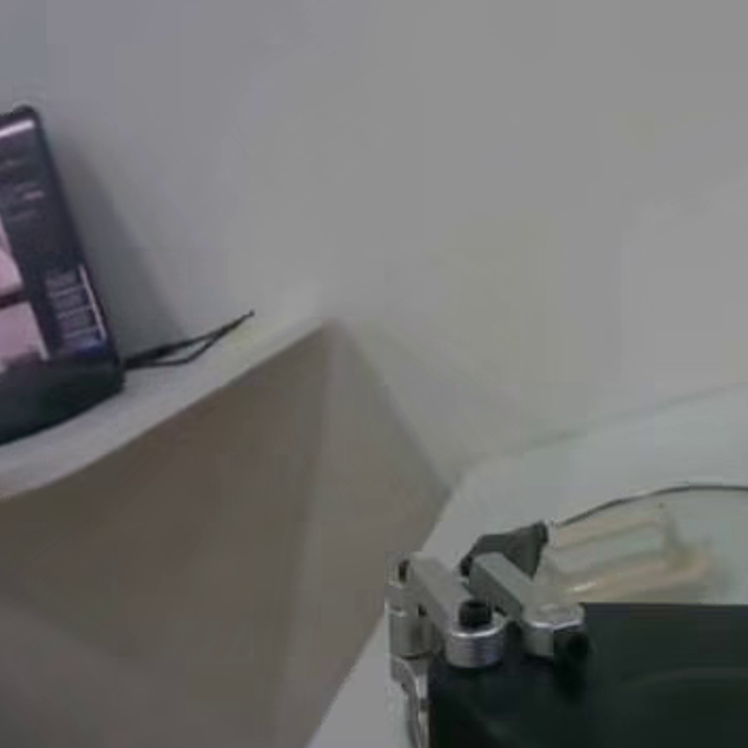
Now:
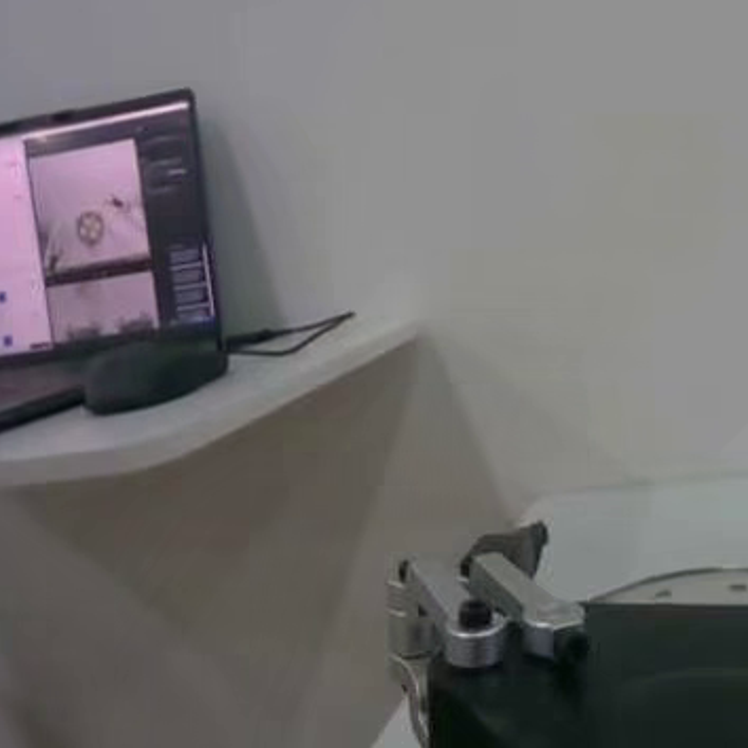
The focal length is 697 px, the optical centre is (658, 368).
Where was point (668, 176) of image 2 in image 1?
[542, 129]
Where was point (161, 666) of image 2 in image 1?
[125, 698]
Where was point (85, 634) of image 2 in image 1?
[37, 683]
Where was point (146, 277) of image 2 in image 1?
[25, 309]
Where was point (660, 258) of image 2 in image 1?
[548, 212]
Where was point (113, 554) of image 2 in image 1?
[50, 597]
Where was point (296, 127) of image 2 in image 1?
[156, 132]
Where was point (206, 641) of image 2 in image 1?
[167, 664]
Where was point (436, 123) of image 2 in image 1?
[301, 108]
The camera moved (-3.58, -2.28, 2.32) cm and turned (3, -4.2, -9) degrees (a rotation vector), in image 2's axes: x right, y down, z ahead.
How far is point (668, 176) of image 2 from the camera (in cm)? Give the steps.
Same point in image 1: (542, 129)
Lens distortion: small
With the camera's turn undone = (542, 129) rotated by (-3, 4.2, 9) degrees = (630, 160)
Parallax in x = 630 - 668 = -38 px
Pixels from centre = 630 - 658 = -28 px
Depth = (focal length × move right - pixels from centre × move ahead) / parallax = (697 × (-3.58) - (-28) × 2.32) / (-38) = (-2495.26 - (-64.96)) / (-38) = -2430.3 / (-38) = 64.0 cm
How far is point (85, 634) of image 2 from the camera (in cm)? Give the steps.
Same point in image 1: (37, 683)
Lens distortion: too large to triangulate
Estimated depth ≈ 87.6 cm
